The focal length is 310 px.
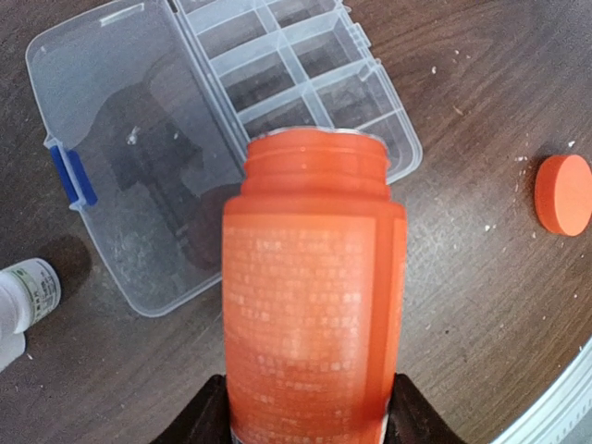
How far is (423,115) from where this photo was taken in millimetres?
140

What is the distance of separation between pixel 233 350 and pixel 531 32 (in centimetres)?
24.7

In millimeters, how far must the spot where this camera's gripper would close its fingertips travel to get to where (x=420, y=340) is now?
93

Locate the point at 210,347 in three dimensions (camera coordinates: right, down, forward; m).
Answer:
(-0.046, 0.057, 0.142)

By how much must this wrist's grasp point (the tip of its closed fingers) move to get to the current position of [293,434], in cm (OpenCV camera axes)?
(-0.4, -0.3, -2.7)

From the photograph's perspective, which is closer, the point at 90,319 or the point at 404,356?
the point at 90,319

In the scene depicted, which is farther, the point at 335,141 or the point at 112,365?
the point at 112,365

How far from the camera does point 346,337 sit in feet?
0.216

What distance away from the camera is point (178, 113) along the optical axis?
0.124 meters

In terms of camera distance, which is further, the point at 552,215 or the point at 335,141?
the point at 552,215

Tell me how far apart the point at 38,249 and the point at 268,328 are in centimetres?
14.1

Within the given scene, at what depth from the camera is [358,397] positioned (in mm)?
68

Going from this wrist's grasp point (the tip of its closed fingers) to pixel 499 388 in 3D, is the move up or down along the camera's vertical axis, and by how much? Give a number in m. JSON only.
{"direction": "down", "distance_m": 0.062}

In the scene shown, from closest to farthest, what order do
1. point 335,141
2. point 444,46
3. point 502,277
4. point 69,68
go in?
1. point 335,141
2. point 69,68
3. point 444,46
4. point 502,277

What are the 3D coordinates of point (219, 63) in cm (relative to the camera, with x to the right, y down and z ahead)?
(-3.4, -6.8, 11.1)

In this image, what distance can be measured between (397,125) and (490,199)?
70 millimetres

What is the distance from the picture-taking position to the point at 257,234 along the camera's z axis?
69 millimetres

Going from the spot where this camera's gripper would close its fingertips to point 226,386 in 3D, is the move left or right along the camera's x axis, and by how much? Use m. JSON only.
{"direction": "left", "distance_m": 0.025}

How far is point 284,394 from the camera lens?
2.61 inches

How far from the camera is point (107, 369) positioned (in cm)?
13.6

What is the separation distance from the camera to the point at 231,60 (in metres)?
0.113

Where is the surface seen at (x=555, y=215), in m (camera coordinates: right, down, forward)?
(0.150, -0.009, 0.144)

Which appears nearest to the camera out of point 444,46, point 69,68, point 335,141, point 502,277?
point 335,141

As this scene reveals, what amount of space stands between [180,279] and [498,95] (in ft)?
0.646

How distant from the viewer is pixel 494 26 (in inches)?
5.42

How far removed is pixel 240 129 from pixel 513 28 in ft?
0.610

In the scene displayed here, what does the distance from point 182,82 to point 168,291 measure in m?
0.096
